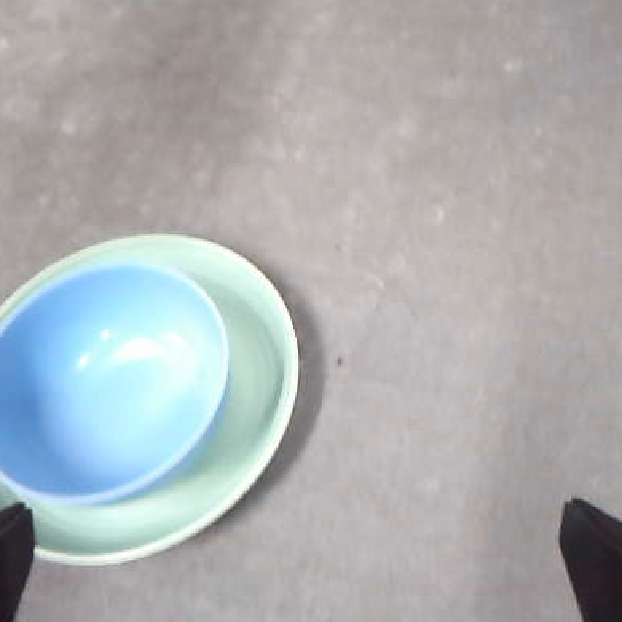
Q1. how far sideways is the green plate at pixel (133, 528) from the tool tip
A1. That's 87 mm to the left.

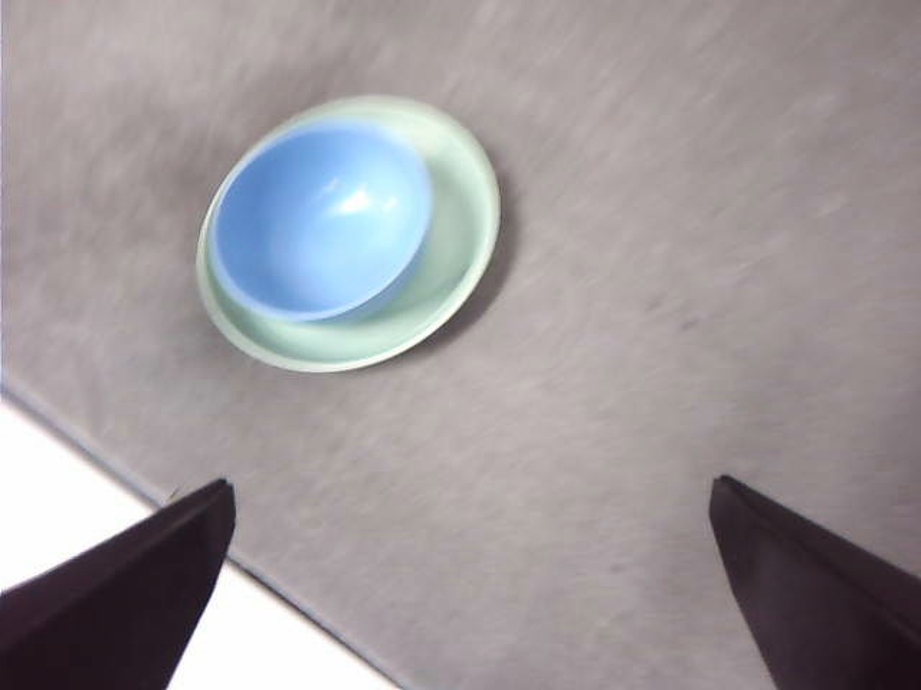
Q2. how far sideways is the blue bowl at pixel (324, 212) from the tool tip
A2. That's 100 mm to the left.

